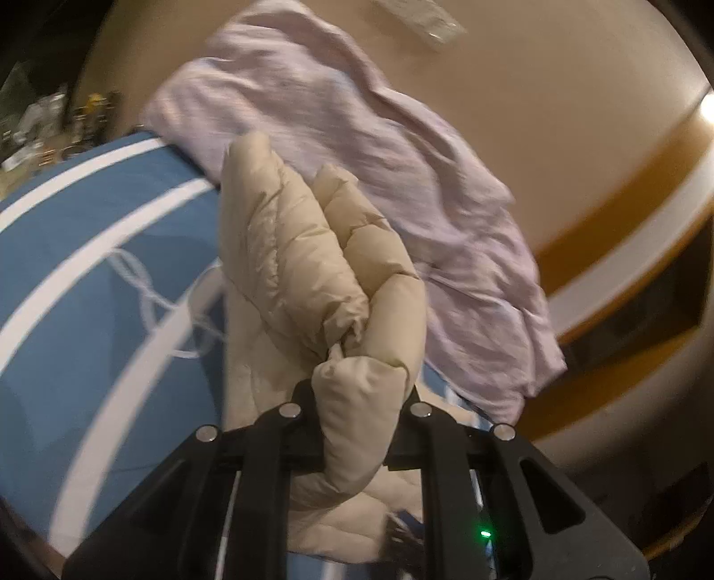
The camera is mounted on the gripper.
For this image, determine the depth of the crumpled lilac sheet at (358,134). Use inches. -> Looks like 14.7 inches.
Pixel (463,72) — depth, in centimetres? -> The camera is 35.8 centimetres from pixel (463,72).
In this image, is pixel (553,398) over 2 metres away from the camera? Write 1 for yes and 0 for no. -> 0
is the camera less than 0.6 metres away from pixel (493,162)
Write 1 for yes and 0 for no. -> 1
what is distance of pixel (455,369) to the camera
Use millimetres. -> The camera is 579 millimetres from pixel (455,369).
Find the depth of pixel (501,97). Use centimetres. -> The camera is 37.3 centimetres from pixel (501,97).
